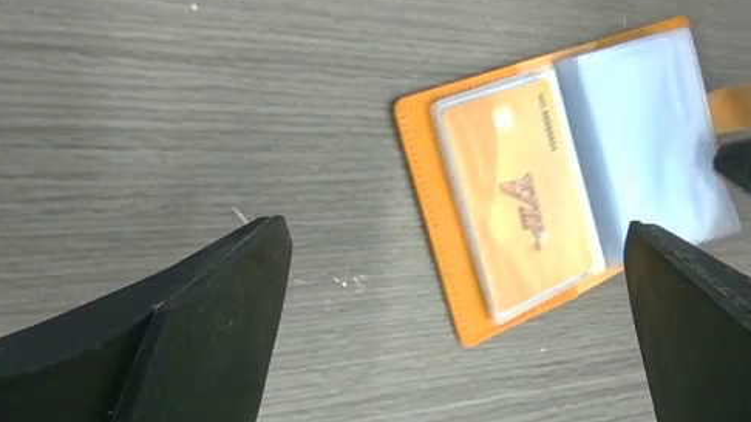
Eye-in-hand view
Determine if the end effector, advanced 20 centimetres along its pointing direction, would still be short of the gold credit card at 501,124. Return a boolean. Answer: false
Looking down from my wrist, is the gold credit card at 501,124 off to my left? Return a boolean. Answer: false
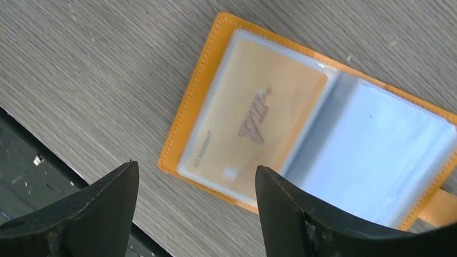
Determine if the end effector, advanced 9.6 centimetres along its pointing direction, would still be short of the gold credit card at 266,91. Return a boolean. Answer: false
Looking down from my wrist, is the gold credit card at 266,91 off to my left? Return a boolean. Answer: false
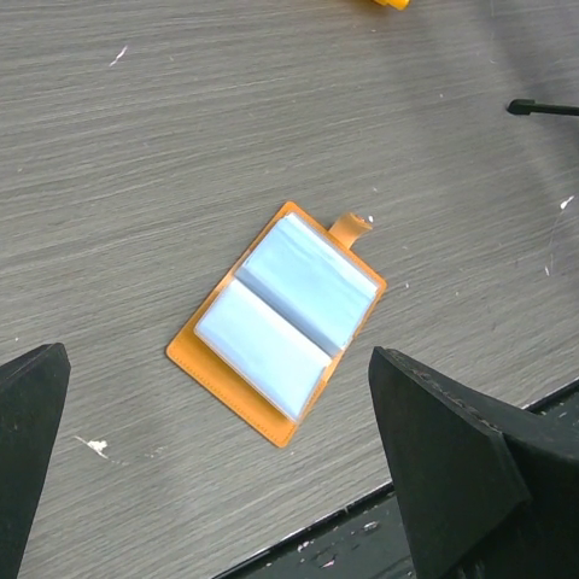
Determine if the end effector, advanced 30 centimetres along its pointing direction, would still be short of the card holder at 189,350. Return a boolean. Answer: false
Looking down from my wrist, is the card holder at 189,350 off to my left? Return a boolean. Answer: true
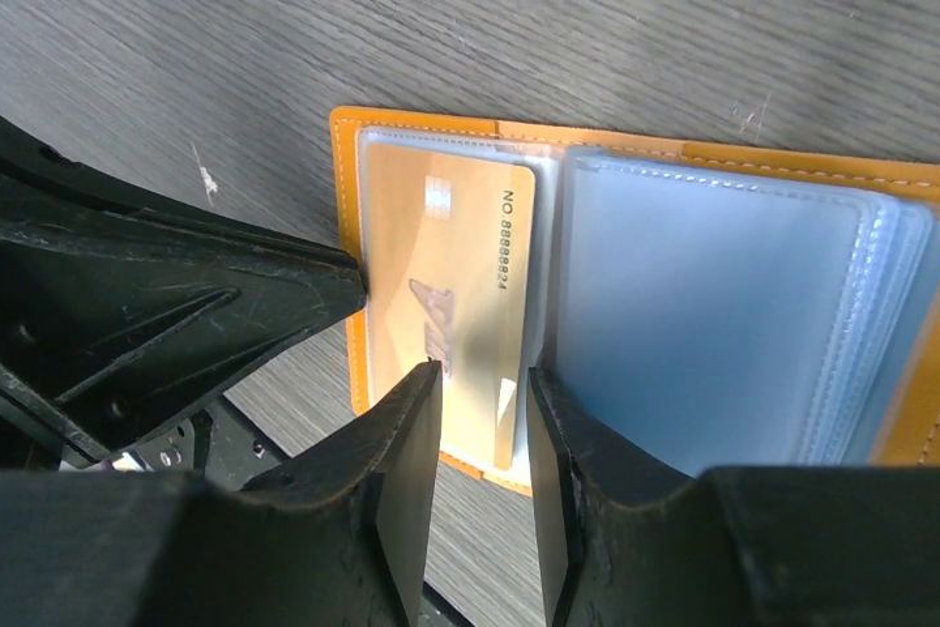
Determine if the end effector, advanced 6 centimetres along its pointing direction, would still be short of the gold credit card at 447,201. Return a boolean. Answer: false
